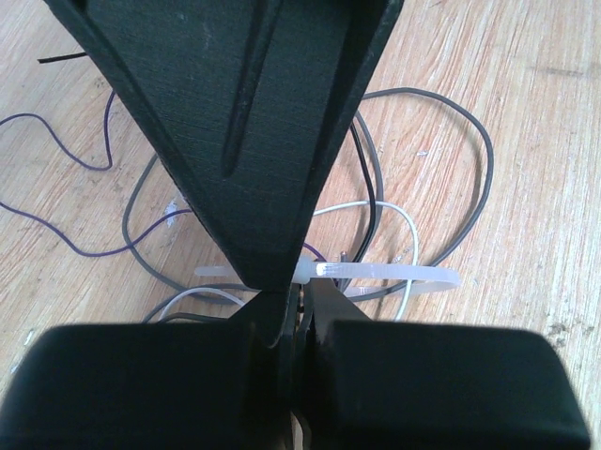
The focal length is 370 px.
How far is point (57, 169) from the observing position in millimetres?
246

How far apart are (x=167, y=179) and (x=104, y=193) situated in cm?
4.4

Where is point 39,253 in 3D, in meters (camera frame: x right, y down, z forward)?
(-0.162, 0.017, 0.225)

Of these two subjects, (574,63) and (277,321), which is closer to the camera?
(277,321)

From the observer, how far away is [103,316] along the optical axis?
7.93 inches

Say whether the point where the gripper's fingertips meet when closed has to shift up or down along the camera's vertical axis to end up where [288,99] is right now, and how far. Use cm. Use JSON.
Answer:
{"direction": "up", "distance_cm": 4.6}

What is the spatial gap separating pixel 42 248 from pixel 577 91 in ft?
1.04

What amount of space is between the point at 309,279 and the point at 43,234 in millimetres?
201

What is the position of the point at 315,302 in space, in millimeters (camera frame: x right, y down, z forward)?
(4, 20, 95)

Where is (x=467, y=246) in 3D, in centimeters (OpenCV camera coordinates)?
(7.9, 1.0, 17.5)

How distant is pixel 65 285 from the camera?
0.21 metres

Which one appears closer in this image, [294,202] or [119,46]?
[119,46]

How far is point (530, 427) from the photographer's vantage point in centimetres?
2.9

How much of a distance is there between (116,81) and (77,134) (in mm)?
222

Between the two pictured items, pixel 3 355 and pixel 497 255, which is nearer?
pixel 497 255

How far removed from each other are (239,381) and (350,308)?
6.2 cm

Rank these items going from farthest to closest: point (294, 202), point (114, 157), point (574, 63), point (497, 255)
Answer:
1. point (114, 157)
2. point (574, 63)
3. point (497, 255)
4. point (294, 202)

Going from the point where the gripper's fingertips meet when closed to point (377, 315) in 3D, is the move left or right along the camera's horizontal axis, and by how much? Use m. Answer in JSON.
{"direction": "right", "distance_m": 0.042}

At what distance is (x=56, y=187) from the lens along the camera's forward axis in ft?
0.79

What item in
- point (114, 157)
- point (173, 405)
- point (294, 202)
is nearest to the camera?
point (173, 405)

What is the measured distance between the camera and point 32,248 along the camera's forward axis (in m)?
0.23

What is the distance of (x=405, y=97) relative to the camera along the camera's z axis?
0.687 feet

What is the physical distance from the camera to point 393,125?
0.672ft

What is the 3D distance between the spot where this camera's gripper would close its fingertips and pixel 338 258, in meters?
0.04

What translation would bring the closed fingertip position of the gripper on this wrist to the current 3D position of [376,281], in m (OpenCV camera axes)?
(0.043, 0.009, 0.027)

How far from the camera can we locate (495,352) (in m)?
0.03

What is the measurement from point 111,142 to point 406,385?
262 millimetres
